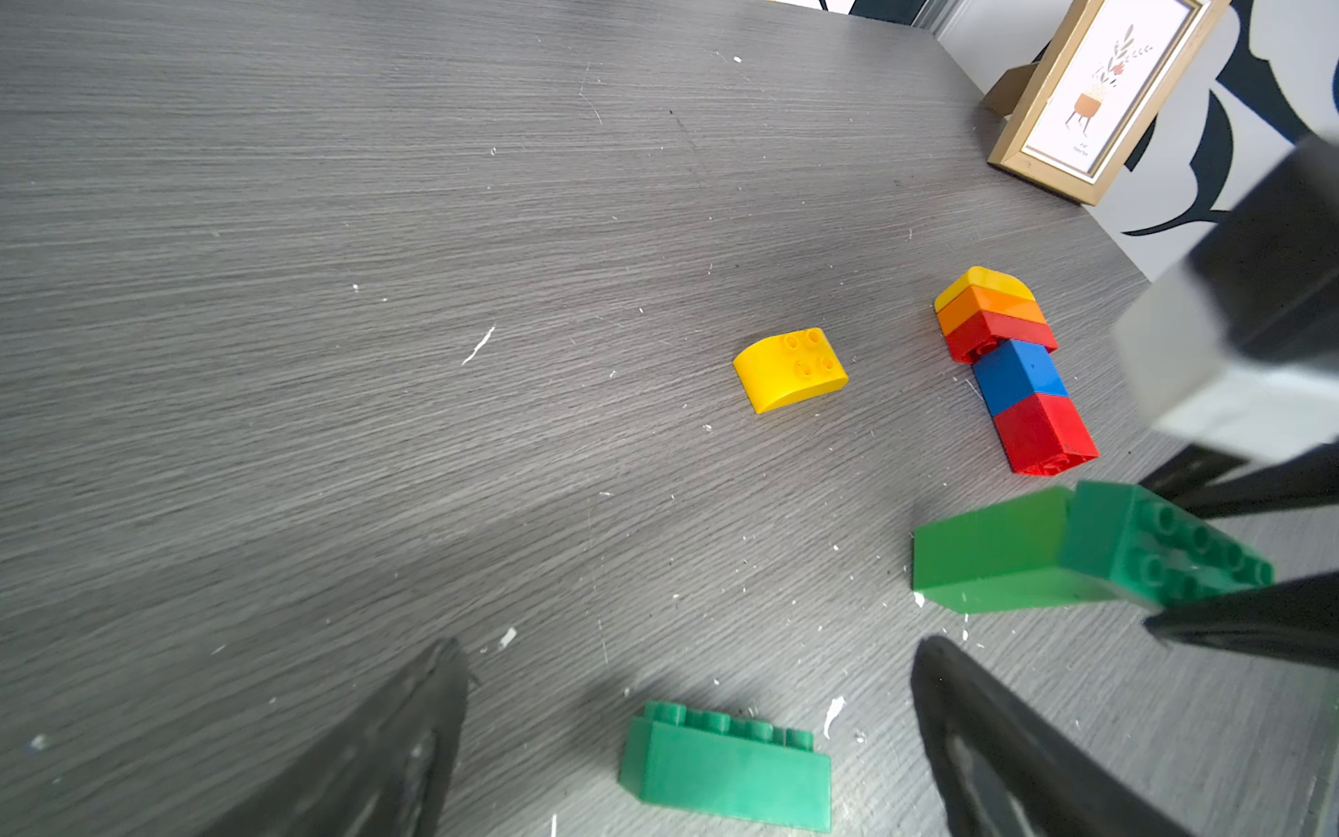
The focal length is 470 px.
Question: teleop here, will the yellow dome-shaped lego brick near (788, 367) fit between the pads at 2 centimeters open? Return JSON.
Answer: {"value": false}

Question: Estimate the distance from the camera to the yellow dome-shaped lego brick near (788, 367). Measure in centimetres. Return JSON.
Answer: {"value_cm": 24.4}

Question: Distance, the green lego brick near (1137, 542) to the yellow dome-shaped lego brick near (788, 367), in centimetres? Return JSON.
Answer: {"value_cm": 14.4}

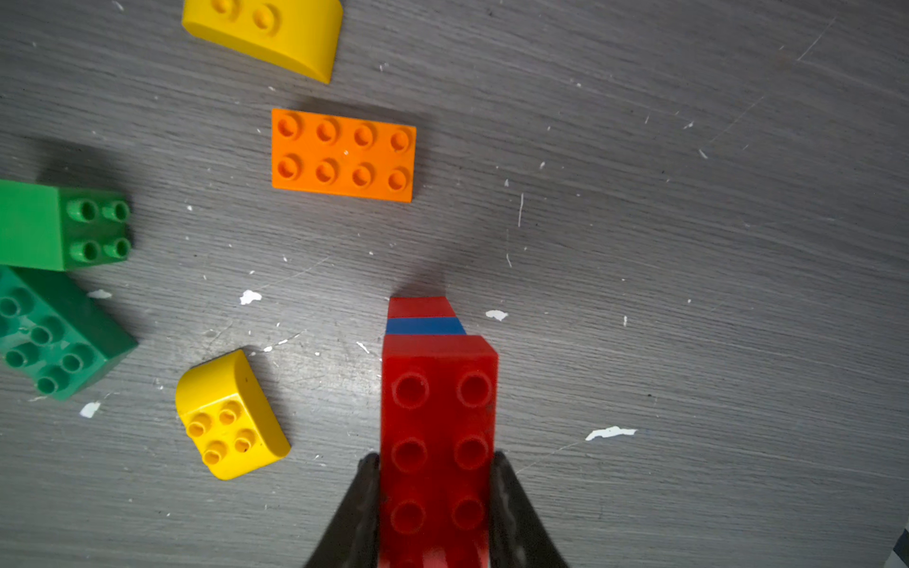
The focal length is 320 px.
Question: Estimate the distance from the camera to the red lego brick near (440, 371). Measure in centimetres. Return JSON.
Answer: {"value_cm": 7.9}

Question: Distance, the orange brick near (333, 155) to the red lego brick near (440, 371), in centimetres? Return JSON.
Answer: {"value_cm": 10.4}

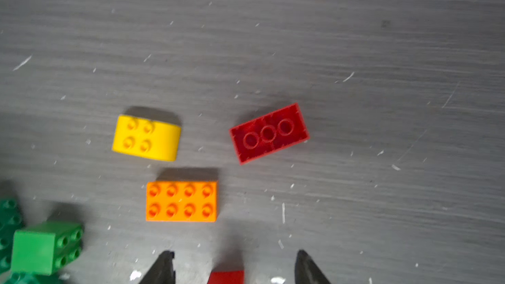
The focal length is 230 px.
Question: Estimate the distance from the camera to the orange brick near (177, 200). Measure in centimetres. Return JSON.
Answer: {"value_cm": 19.9}

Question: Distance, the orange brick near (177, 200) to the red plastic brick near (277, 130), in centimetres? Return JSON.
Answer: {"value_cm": 10.3}

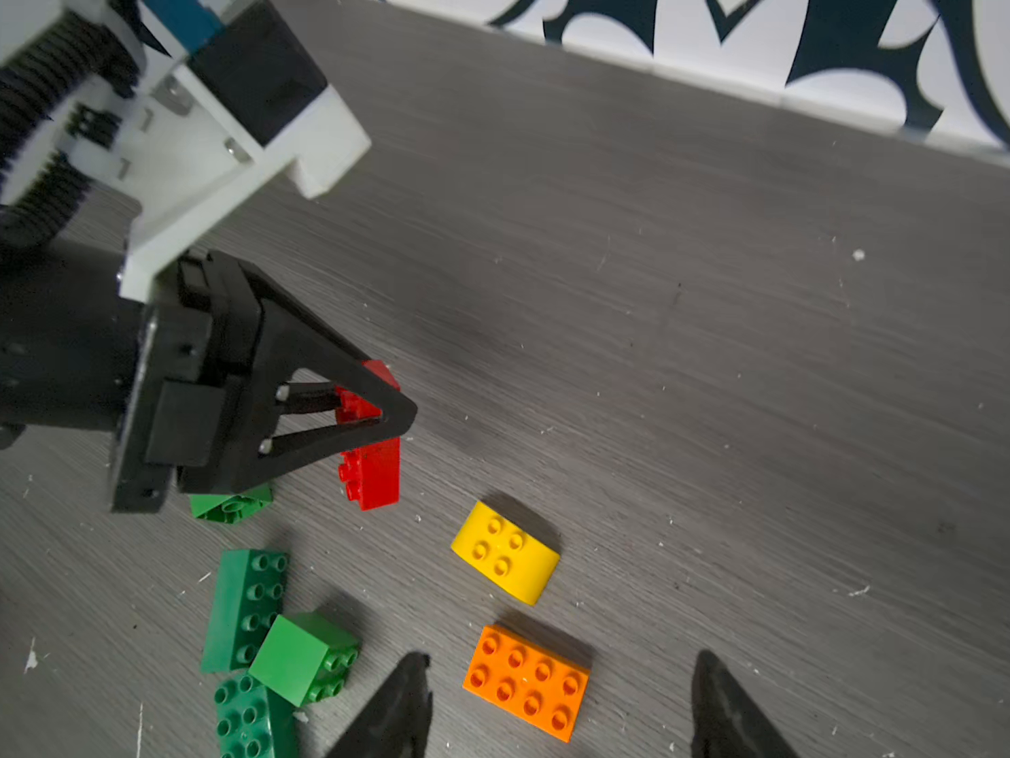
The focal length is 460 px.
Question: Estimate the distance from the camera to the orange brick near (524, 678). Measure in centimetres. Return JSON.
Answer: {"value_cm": 24.6}

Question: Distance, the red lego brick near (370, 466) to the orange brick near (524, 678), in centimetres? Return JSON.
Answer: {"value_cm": 13.3}

